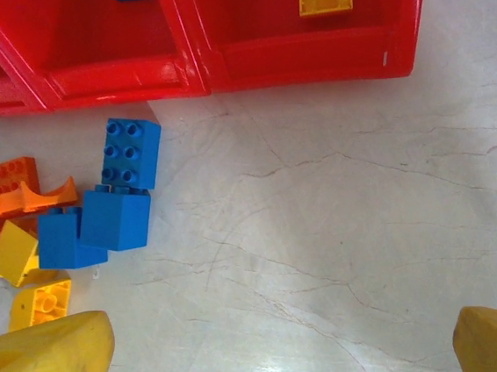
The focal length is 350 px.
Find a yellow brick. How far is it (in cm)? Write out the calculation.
Position in the image: (325, 0)
Opposite edges: (299, 1), (352, 1)
Apparent size = 352 - 299 = 53 px
Real size ≈ 3.2 cm
Depth = focal length × real size / apparent size = 350 × 3.2 / 53 = 21.1 cm
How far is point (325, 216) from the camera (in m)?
0.229
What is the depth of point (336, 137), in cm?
22.9
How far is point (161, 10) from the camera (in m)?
0.255
